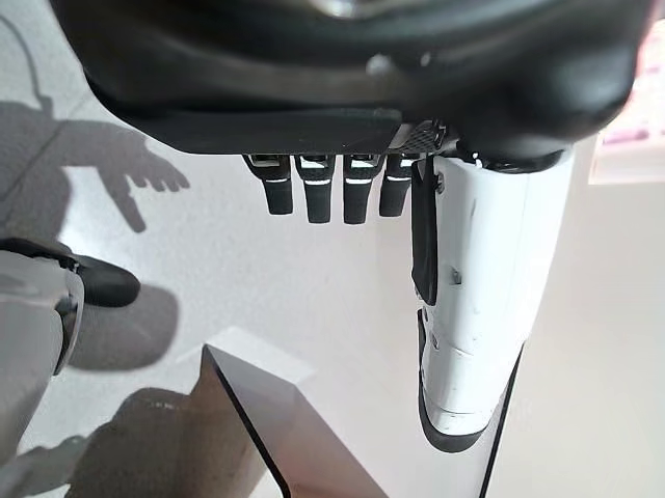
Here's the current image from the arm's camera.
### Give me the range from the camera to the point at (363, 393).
36.8 in

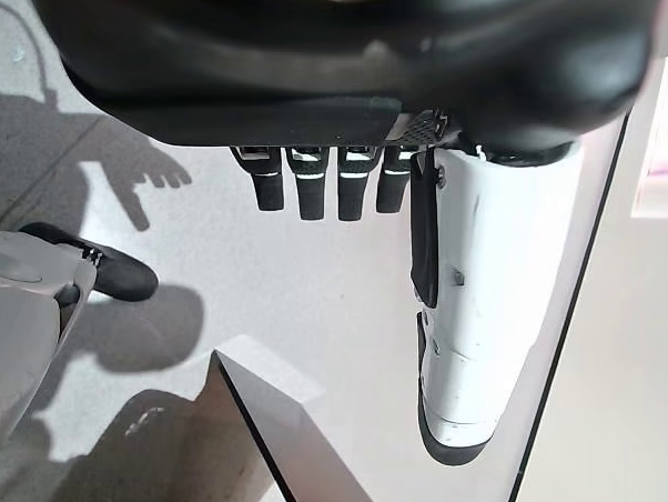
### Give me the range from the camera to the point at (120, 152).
20.0 in

